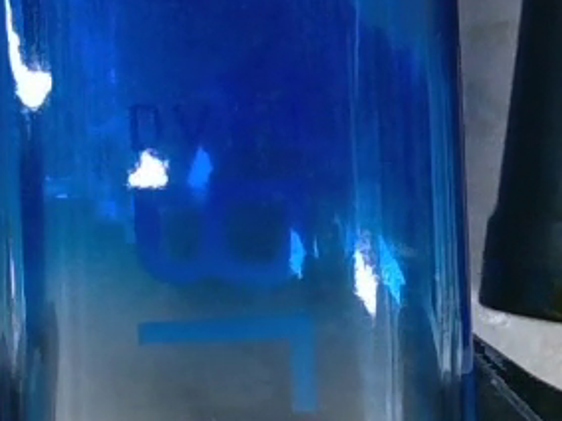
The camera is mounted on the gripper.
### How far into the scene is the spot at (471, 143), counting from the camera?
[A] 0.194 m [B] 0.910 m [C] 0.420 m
A

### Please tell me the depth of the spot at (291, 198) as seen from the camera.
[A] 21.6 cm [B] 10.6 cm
B

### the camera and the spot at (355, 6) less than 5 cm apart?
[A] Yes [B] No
B

